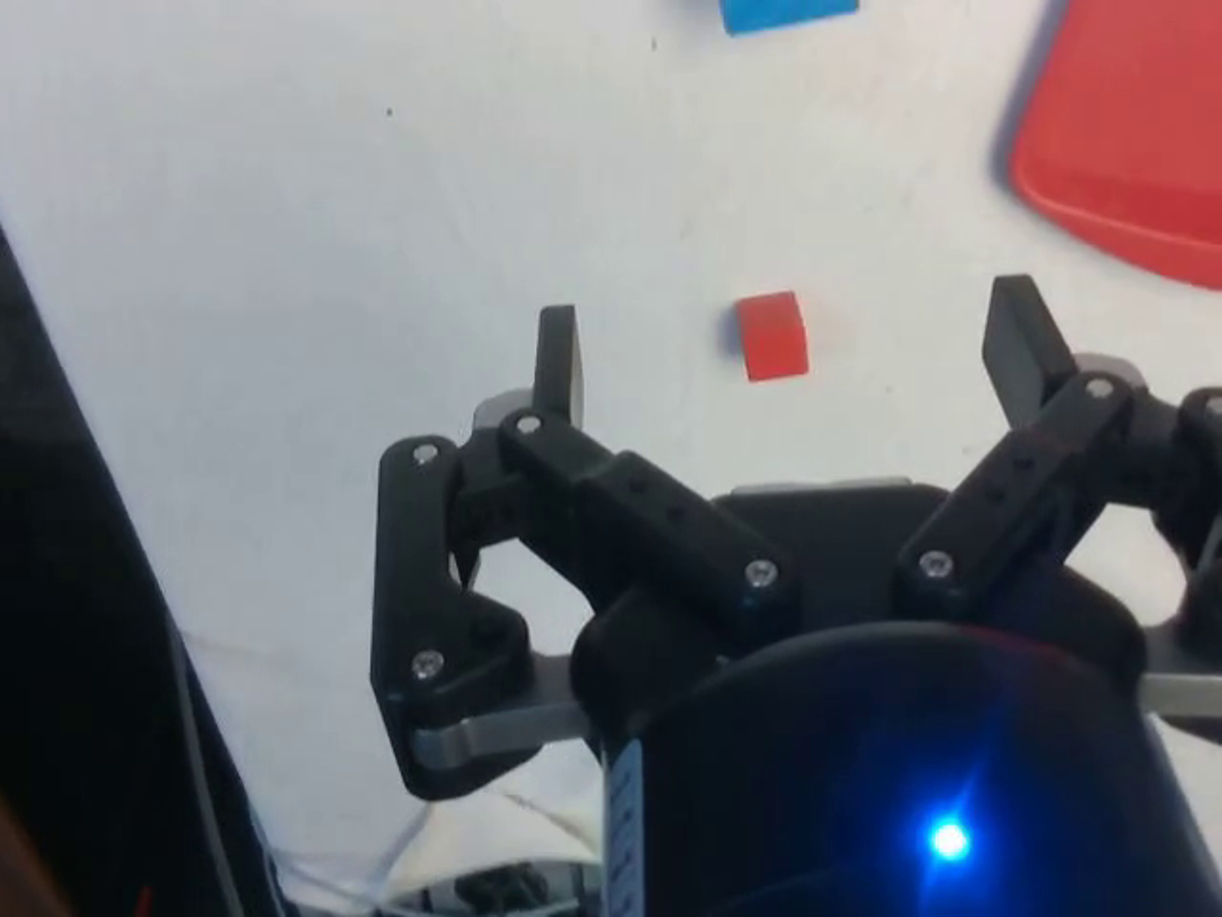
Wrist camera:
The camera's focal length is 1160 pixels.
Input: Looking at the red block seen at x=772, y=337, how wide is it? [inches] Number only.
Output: 1.2
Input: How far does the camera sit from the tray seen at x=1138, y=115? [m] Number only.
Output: 0.496
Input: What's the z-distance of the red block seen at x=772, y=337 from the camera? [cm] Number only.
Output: 54.7
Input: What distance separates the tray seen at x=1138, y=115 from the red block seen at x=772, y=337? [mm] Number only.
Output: 179
